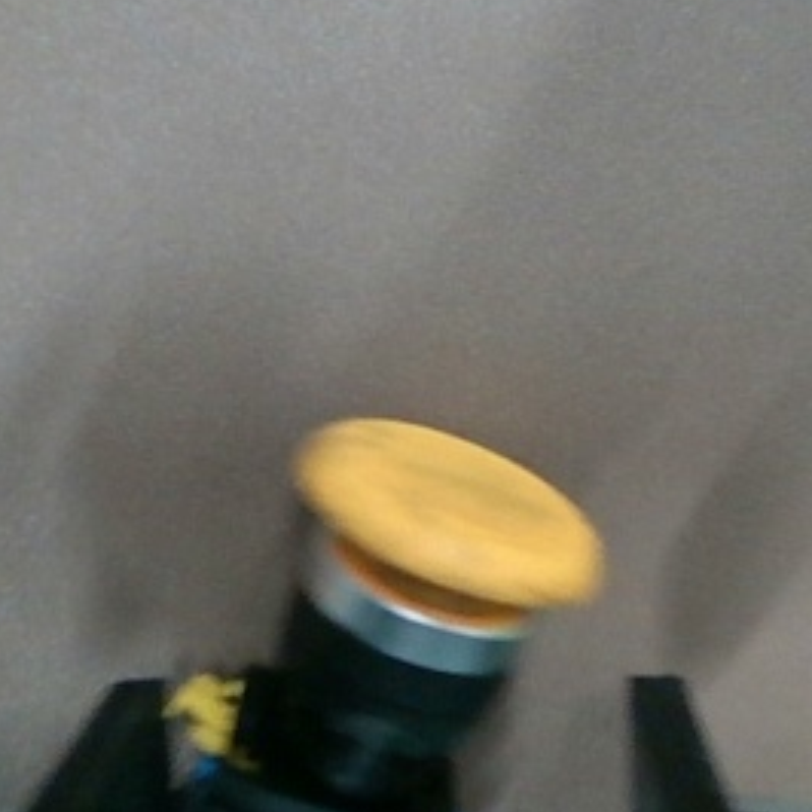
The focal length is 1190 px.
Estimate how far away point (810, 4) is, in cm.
15.9
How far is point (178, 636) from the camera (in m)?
0.165
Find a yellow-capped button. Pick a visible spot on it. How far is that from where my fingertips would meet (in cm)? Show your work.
Where the fingertips would meet: pixel (399, 728), depth ~ 16.4 cm
Yellow-capped button: pixel (431, 505), depth ~ 13.9 cm
Ahead = object depth - fingertip depth = 13.9 - 16.4 = -2.5 cm
Right of the fingertips ~ 0.5 cm
Down from the fingertips ~ -3.5 cm
Straight-line distance = sqrt(ahead**2 + right**2 + down**2) = sqrt((-2.5)**2 + 0.5**2 + (-3.5)**2) = 4.3 cm
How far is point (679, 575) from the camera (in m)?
0.170
